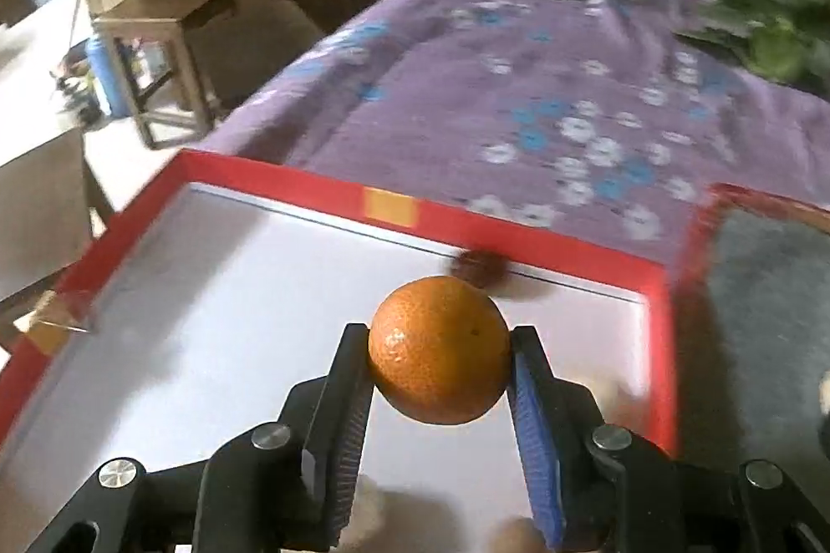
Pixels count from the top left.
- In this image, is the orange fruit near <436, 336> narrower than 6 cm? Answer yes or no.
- yes
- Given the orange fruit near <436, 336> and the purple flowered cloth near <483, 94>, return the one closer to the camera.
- the orange fruit
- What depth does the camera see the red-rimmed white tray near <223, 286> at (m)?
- 0.221 m
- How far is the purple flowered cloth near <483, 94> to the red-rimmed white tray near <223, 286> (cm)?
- 22.1 cm
